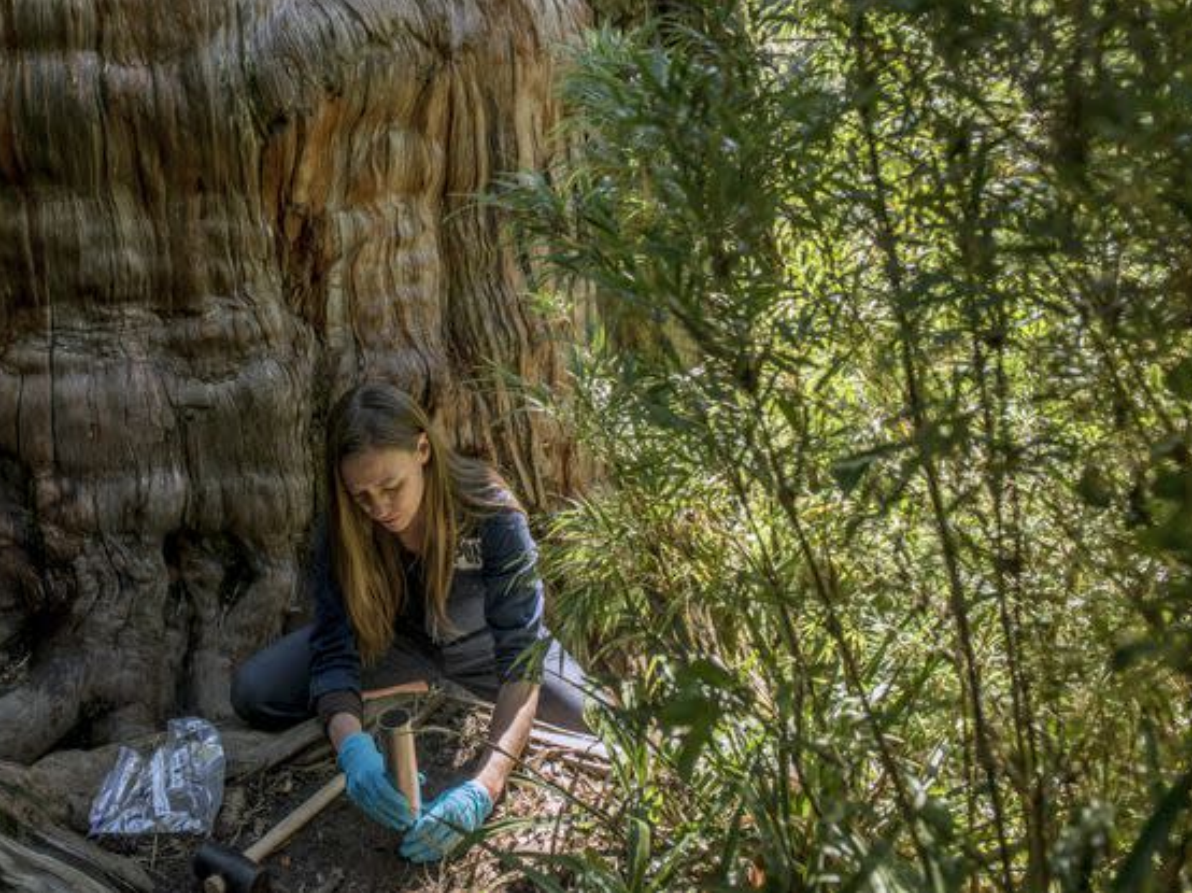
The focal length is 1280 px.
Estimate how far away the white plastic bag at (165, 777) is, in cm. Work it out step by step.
Edges: (93, 796), (223, 795)
True span ≈ 30.3 cm
Span in the image = sqrt((223 - 93)^2 + (796 - 795)^2) = 130 px
Depth = focal length * true span / span in the image = 1280 * 30.3 / 130 = 298.3 cm
